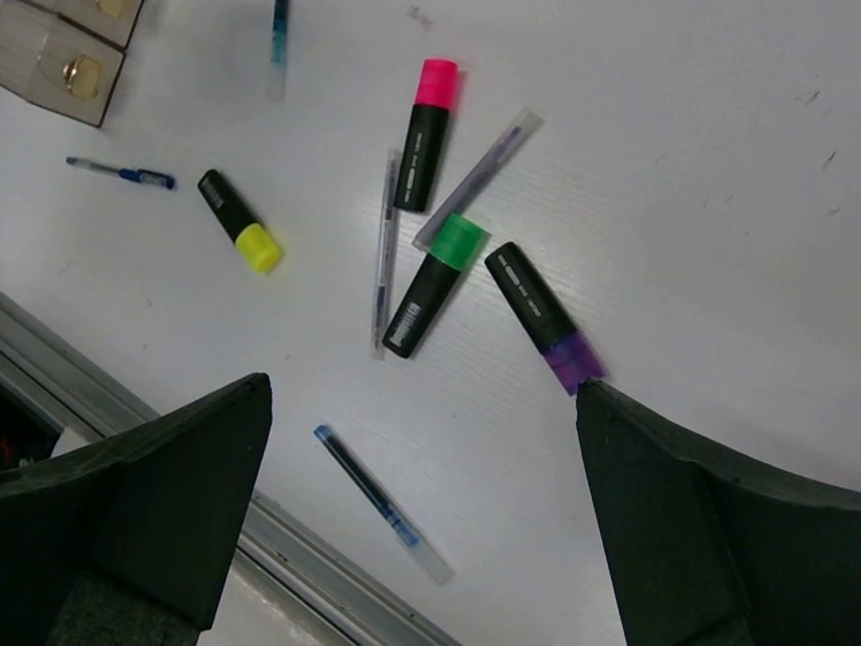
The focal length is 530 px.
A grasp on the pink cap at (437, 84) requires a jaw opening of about 0.025 meters.
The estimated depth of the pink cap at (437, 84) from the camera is 0.362 meters.
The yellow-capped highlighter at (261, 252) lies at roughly 0.415 meters from the camera.
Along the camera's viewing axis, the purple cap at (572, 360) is 0.321 meters out.
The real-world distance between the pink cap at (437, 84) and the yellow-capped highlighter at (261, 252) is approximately 0.185 meters.
